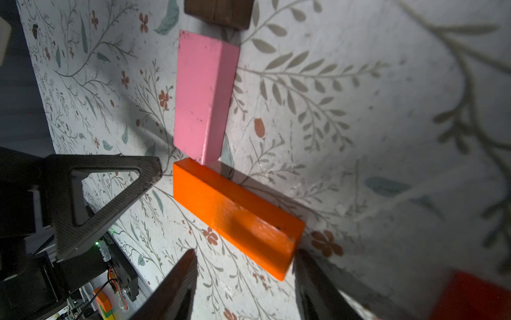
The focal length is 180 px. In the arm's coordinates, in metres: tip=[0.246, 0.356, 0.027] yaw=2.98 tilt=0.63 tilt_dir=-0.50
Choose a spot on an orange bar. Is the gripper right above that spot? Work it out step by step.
Orange bar: at (235, 216)
Spot straight below the gripper: (248, 259)
Error right in the picture ≈ -0.008 m
Error up in the picture ≈ 0.021 m
Picture right, in the arm's axes = (cos(yaw), sin(yaw)) = (cos(2.98), sin(2.98)) = (-0.987, 0.161)
Picture up, in the arm's axes = (-sin(yaw), cos(yaw)) = (-0.161, -0.987)
Move = error right · picture right + error up · picture up = -0.008 · (-0.987, 0.161) + 0.021 · (-0.161, -0.987) = (0.005, -0.022) m
New position = tip + move = (0.246, 0.356) + (0.005, -0.022) = (0.251, 0.334) m
Length of the move = √(0.005² + (-0.022)²) = 0.023 m
Lined up (within 0.02 m)? 0.023 ≥ 0.02, so no
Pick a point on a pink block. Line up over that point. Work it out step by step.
Pink block: at (203, 94)
Spot straight below the gripper: (248, 259)
Error right in the picture ≈ -0.028 m
Error up in the picture ≈ 0.079 m
Picture right, in the arm's axes = (cos(yaw), sin(yaw)) = (cos(2.98), sin(2.98)) = (-0.987, 0.161)
Picture up, in the arm's axes = (-sin(yaw), cos(yaw)) = (-0.161, -0.987)
Move = error right · picture right + error up · picture up = -0.028 · (-0.987, 0.161) + 0.079 · (-0.161, -0.987) = (0.015, -0.082) m
New position = tip + move = (0.246, 0.356) + (0.015, -0.082) = (0.261, 0.274) m
Length of the move = √(0.015² + (-0.082)²) = 0.083 m
Already lined up (within 0.02 m)? 0.083 ≥ 0.02, so no
